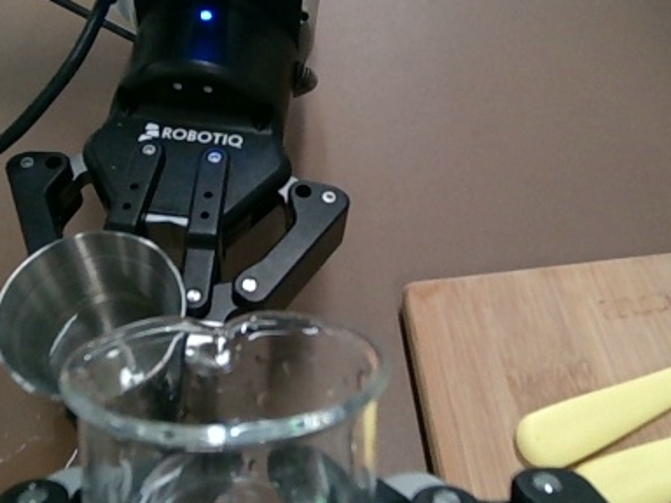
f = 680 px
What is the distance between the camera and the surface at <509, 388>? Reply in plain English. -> 0.286 m or so.
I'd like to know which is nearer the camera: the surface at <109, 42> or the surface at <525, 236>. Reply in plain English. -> The surface at <525, 236>, by the look of it.
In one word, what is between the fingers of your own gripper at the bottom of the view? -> Beaker
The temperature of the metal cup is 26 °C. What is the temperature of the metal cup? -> 26 °C
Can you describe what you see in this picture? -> A black Robotiq gripper and a metal cup are behind a clear glass container, with a wooden board and yellow-handled utensils on the right.
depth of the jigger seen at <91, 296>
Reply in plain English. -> 0.199 m or so.
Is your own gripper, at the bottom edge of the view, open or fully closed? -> It is open
